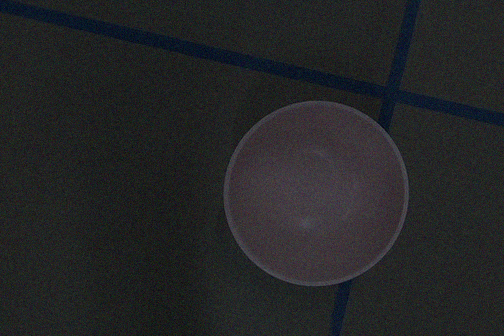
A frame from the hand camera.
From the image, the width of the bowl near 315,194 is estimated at 12cm.
